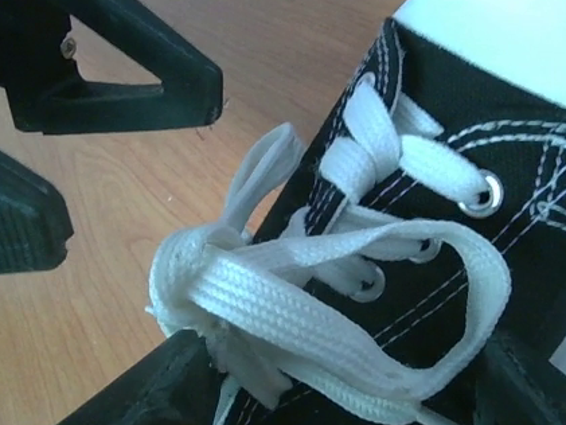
Query: To center the gripper's aim on the shoe near (511, 172), which vertical direction in the camera picture?
Result: up
Query: Tell me whether the jaws would still fall short of the shoe near (511, 172) once pushed 4cm along their axis. (yes/no)
Result: no
Query: Should the end effector go left or right so it's aligned with the shoe near (511, 172)?
Result: right
